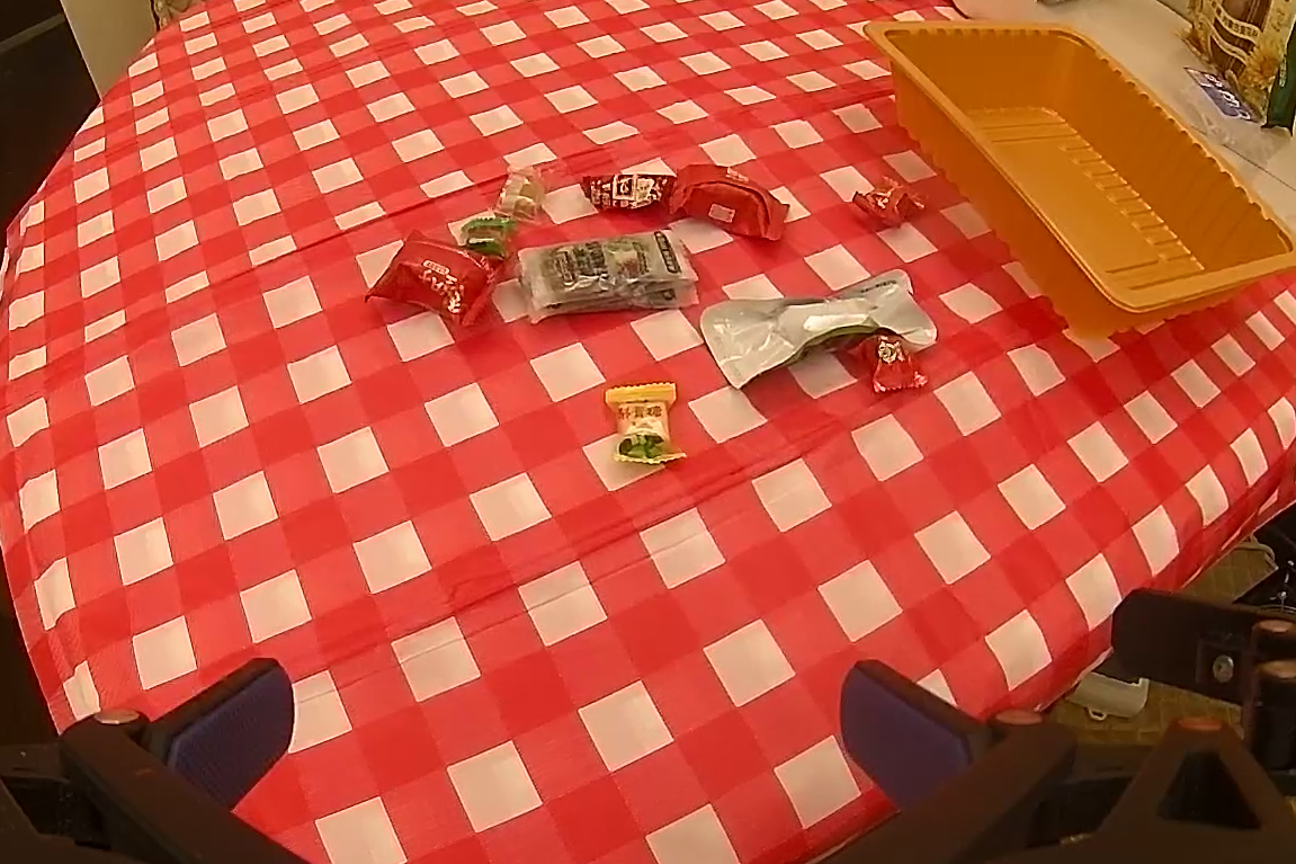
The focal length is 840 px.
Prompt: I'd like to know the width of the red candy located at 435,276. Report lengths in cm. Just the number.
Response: 4

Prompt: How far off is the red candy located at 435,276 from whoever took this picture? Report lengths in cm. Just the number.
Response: 41

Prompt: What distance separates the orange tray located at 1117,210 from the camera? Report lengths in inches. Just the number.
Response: 19

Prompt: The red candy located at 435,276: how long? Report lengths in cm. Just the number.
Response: 5

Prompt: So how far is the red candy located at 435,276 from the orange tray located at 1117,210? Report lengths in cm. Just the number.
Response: 46

